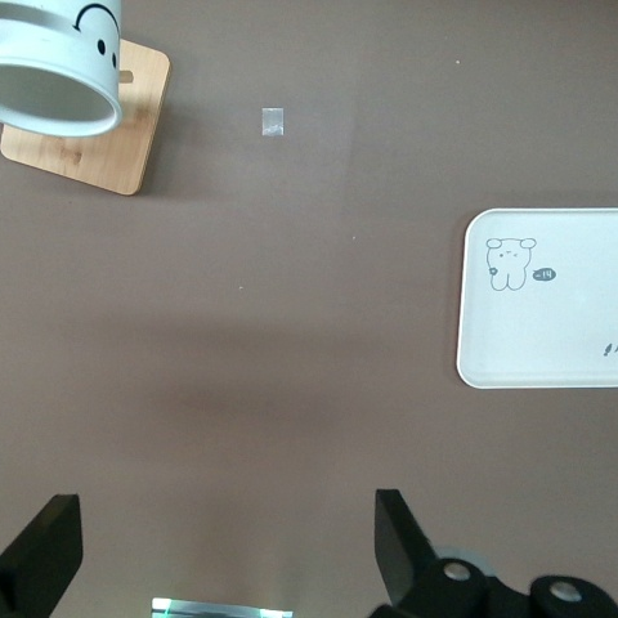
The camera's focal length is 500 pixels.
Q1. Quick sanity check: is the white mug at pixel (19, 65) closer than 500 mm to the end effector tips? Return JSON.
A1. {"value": true}

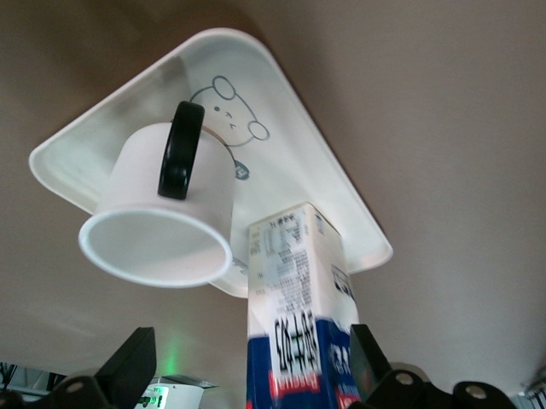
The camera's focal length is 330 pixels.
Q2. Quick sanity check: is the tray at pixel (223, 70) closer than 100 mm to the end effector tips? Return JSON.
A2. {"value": false}

